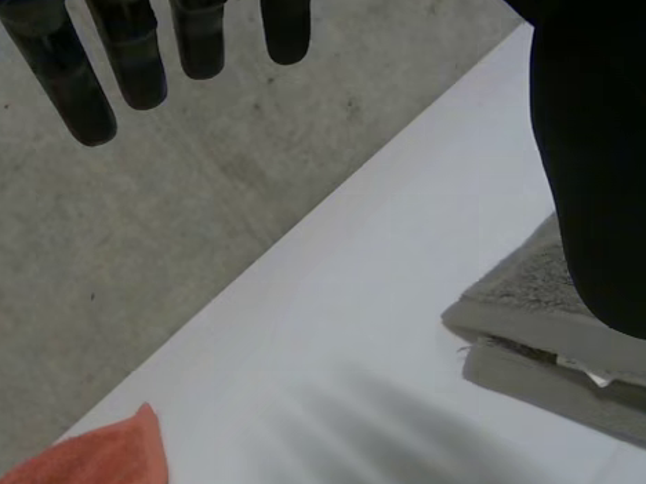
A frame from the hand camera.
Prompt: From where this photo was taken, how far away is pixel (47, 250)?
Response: about 0.604 m

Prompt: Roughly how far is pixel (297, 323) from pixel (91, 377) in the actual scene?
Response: about 0.319 m

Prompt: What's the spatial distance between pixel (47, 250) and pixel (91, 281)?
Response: about 0.060 m

